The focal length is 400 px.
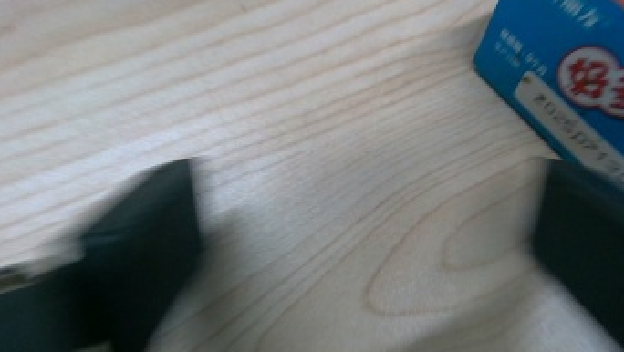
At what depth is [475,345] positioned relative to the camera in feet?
0.283

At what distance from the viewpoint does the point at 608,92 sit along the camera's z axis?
0.084 meters

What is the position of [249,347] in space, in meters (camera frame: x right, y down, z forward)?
(-0.014, 0.039, 0.090)

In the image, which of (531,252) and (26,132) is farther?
(26,132)

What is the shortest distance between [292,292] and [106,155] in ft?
0.214

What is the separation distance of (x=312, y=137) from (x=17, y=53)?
0.099 m

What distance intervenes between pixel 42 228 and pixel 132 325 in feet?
0.196

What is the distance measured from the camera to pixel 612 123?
8.6cm

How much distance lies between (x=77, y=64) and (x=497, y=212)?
0.433ft

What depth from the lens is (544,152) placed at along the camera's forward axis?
0.348 feet

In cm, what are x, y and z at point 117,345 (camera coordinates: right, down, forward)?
(-3.0, 2.6, 6.2)

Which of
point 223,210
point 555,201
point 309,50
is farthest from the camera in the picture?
point 309,50

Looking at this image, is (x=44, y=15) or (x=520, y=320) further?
(x=44, y=15)

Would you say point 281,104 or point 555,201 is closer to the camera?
point 555,201

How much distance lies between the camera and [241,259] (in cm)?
9.9

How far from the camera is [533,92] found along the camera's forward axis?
102mm

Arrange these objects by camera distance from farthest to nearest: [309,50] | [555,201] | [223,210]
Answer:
[309,50] → [223,210] → [555,201]

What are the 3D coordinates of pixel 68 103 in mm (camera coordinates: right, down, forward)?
(-72, -21, 123)

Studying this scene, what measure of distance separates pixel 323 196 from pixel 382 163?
0.061 feet

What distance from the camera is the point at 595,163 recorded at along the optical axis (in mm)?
92

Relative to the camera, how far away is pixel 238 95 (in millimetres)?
121

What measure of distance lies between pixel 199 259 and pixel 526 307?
0.077 metres

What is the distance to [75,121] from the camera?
120mm
